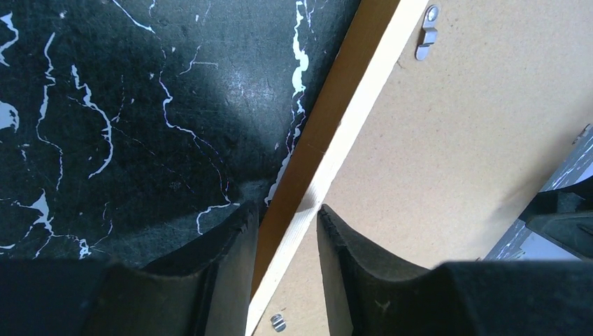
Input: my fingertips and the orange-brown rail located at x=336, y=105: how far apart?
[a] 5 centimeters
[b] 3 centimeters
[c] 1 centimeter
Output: a
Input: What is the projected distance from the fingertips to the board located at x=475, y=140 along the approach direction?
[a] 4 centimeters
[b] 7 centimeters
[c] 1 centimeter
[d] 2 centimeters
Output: b
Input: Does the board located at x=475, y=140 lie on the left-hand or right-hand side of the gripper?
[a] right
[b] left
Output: a
